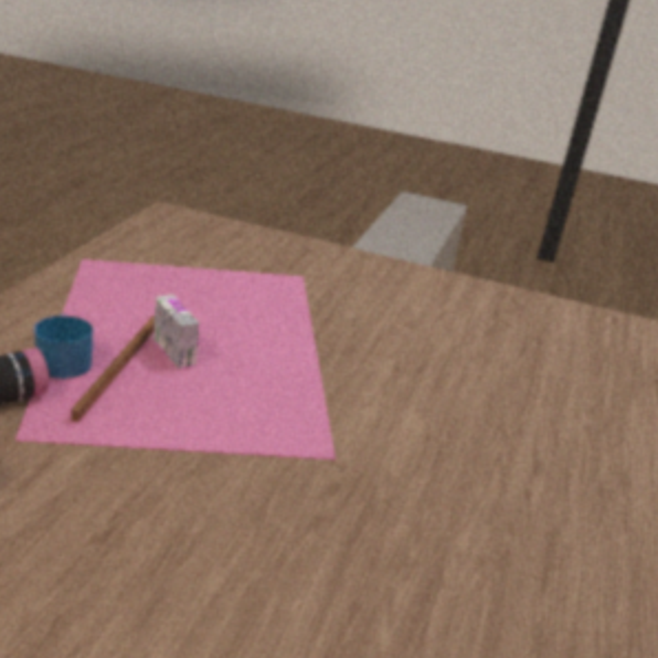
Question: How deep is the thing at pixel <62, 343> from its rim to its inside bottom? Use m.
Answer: 0.045 m.

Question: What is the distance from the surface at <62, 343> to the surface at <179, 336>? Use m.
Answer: 0.132 m.

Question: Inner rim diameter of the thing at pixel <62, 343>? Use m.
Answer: 0.063 m.

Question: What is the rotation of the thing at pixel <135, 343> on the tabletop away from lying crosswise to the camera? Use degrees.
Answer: 79°.

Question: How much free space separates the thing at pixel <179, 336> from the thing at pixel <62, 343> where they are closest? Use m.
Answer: 0.087 m.

